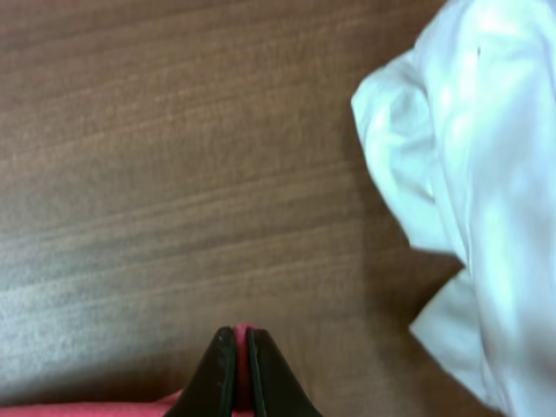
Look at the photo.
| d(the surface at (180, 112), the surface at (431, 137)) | 12 cm |
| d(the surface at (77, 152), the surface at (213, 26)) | 10 cm |
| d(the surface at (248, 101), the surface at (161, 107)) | 4 cm |
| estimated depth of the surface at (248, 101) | 19 cm |
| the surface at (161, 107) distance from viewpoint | 19 cm |
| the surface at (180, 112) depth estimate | 19 cm |
